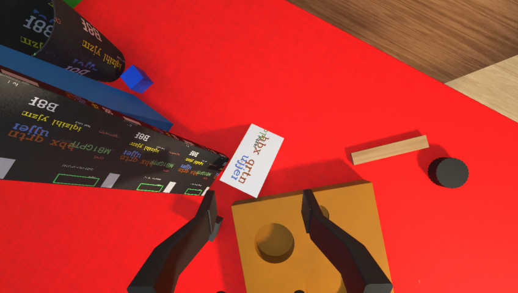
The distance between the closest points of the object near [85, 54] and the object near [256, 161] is 7 inches.
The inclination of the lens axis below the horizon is 85 deg.
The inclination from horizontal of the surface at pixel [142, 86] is 90 deg.
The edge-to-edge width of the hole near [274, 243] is 2 inches.
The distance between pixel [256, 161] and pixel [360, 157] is 5 inches.
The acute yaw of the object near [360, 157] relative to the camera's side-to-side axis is 14 deg.
